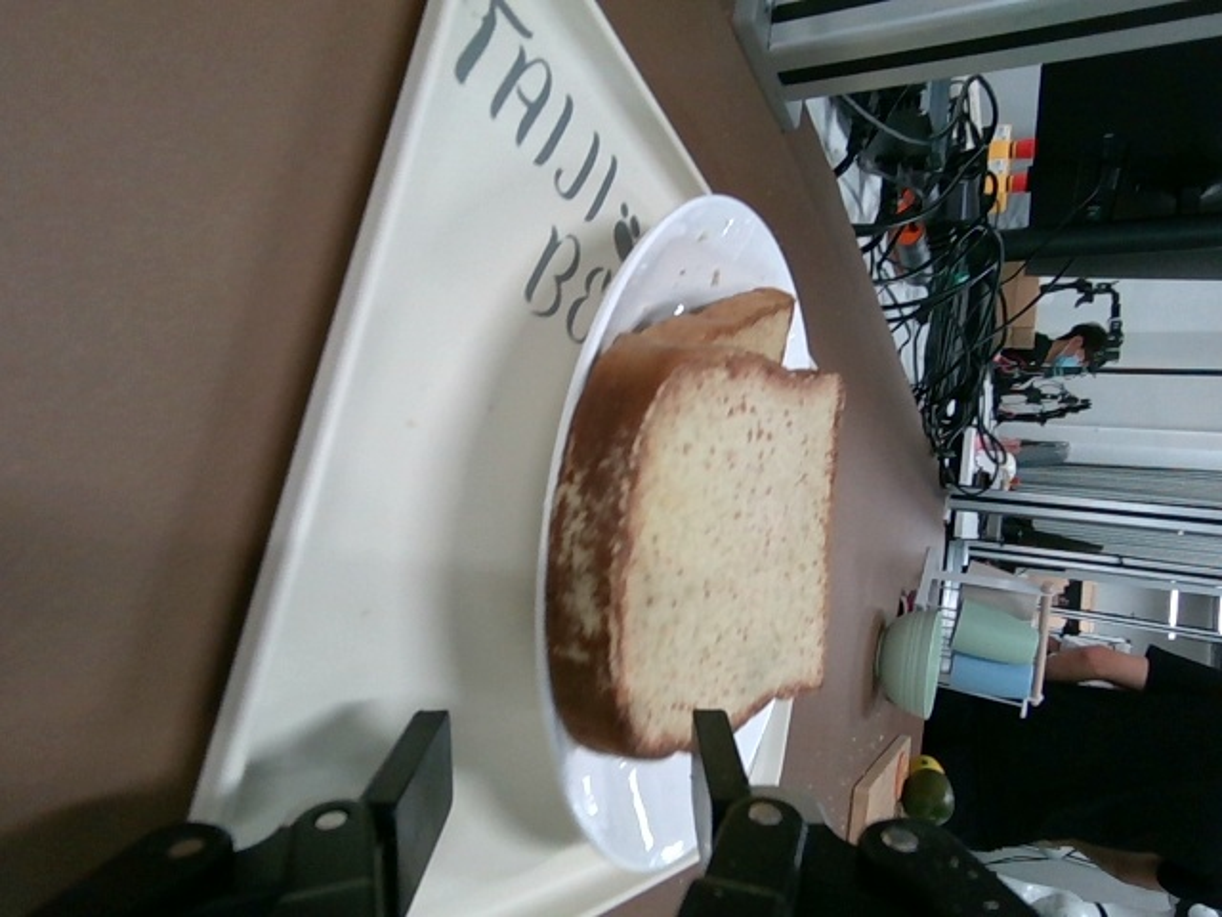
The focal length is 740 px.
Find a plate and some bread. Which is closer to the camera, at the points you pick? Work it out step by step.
Plate: at (711, 253), depth ≈ 25.1 cm
Bread: at (694, 491), depth ≈ 18.3 cm
Compare the depths: 18.3 < 25.1
Closer to the camera: bread
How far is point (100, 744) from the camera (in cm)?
12.1
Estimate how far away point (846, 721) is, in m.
0.697
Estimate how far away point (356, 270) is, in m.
0.157
